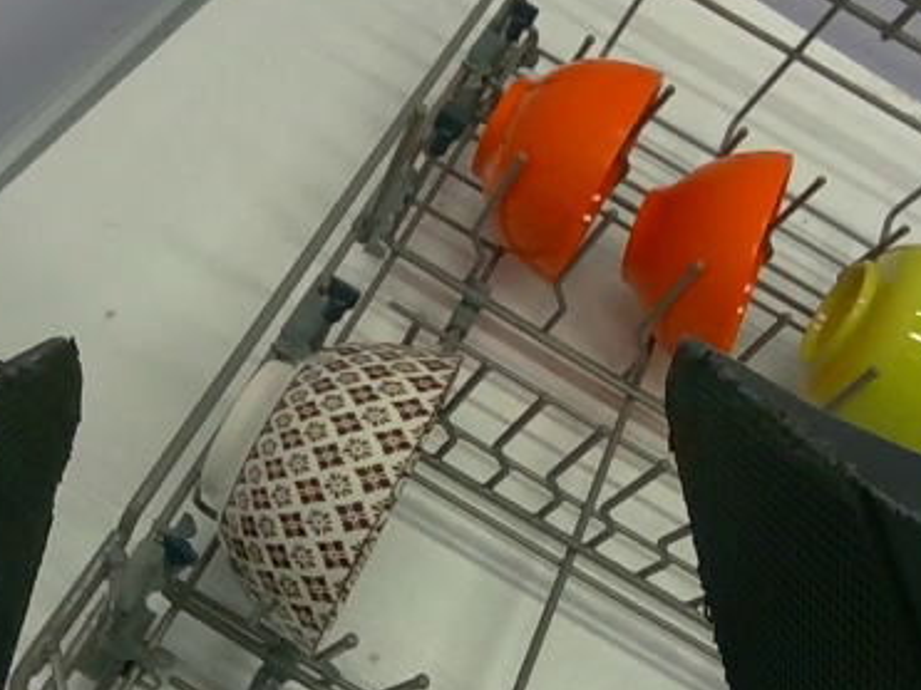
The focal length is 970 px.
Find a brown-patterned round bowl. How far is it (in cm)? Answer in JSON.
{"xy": [338, 495], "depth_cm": 28.8}
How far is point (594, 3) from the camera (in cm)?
64.0
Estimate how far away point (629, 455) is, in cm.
47.1
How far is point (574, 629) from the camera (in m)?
0.421
